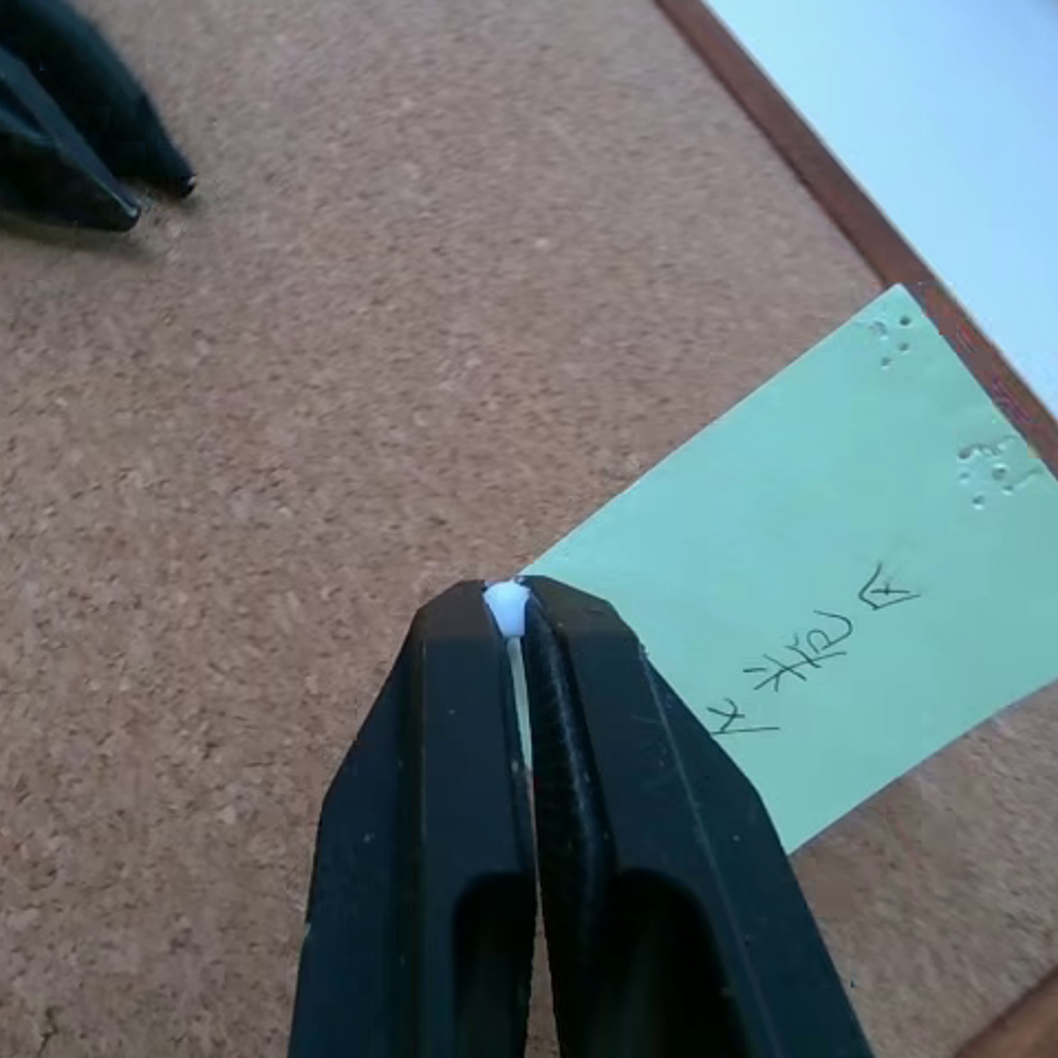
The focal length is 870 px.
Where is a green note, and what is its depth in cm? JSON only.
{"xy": [856, 567], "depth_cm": 11.4}
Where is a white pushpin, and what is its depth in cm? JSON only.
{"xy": [508, 596], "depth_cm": 9.8}
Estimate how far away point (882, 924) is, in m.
0.149
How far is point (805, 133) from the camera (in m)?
0.256
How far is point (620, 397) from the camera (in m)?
0.191
